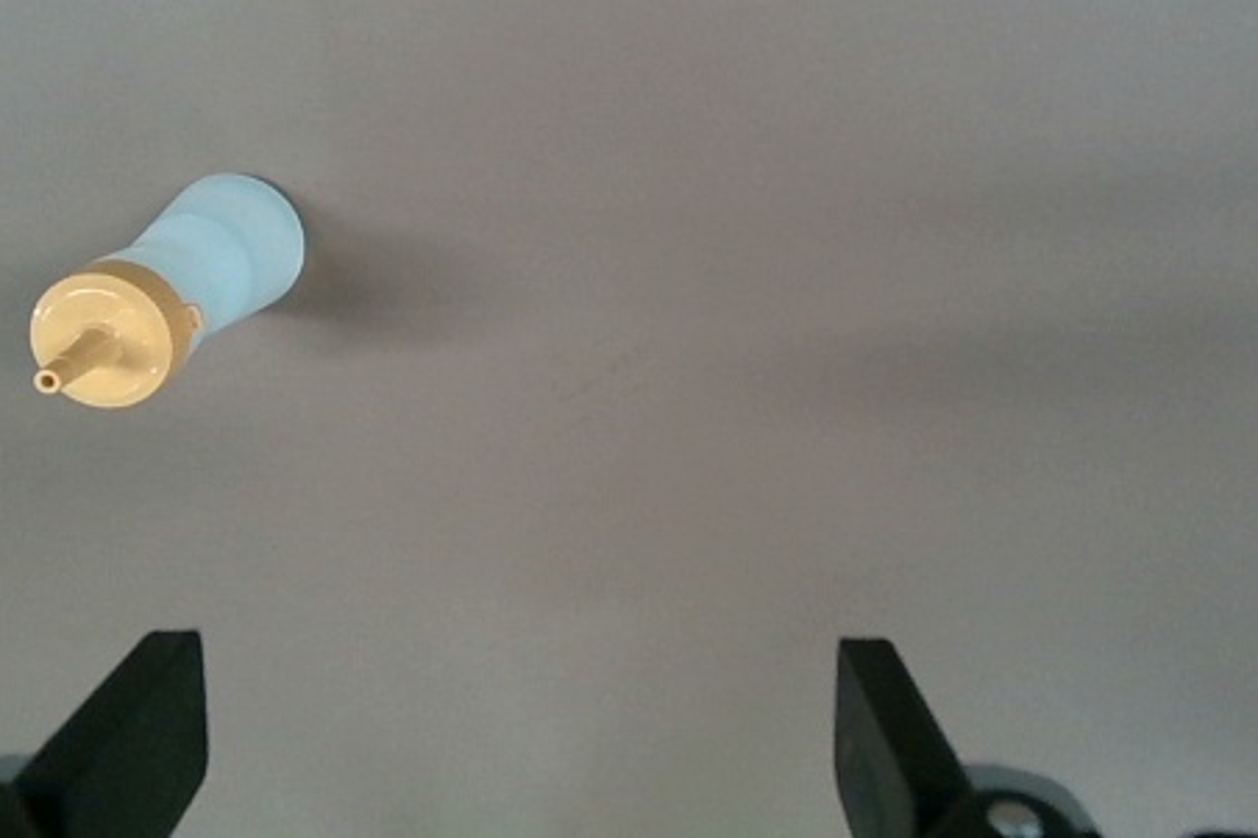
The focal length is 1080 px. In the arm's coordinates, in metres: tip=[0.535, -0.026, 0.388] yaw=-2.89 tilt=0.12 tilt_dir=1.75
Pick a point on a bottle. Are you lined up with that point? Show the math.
Bottle: pixel (112, 332)
Going straight down, the gripper lands at: (575, 207)
Offset right in the image ≈ -0.166 m
Offset up in the image ≈ -0.015 m
Image right, in the arm's axes = (cos(yaw), sin(yaw)) = (cos(-2.89), sin(-2.89)) = (-0.969, -0.249)
Image up, in the arm's axes = (-sin(yaw), cos(yaw)) = (0.249, -0.969)
Move = offset right * image right + offset up * image up = -0.166 * (-0.969, -0.249) + (-0.015) * (0.249, -0.969) = (0.157, 0.056) m
New position = tip + move = (0.535, -0.026) + (0.157, 0.056) = (0.692, 0.030) m
Length of the move = sqrt(0.157^2 + 0.056^2) = 0.167 m
Lined up (within 0.02 m)? 0.167 >= 0.02, so no
